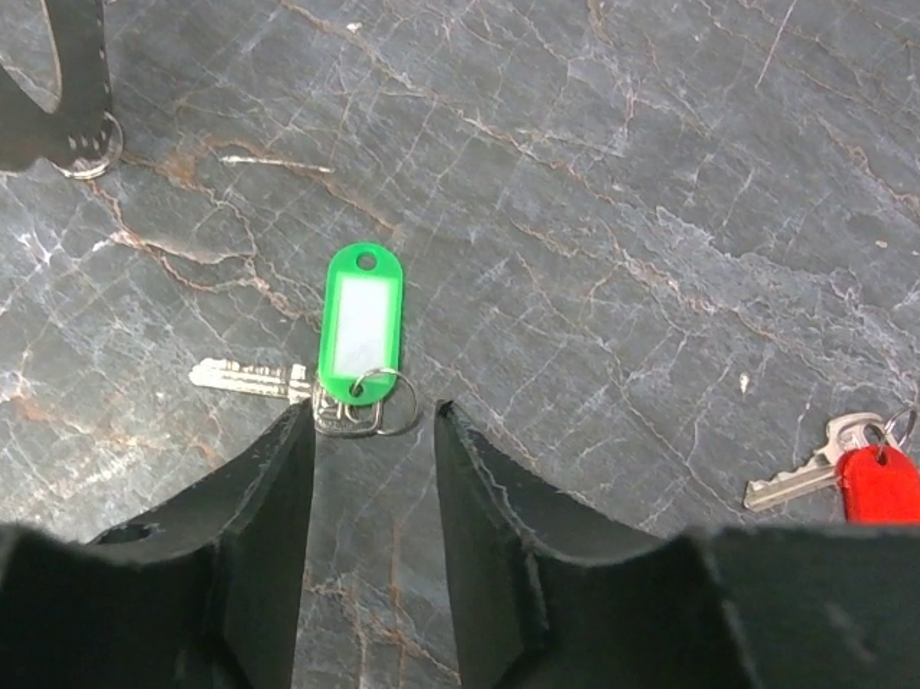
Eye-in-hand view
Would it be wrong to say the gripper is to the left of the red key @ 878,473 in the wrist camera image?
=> no
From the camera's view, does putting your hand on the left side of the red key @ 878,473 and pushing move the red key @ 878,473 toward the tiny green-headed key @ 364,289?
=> no
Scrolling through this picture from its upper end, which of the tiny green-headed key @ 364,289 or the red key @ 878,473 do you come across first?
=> the tiny green-headed key
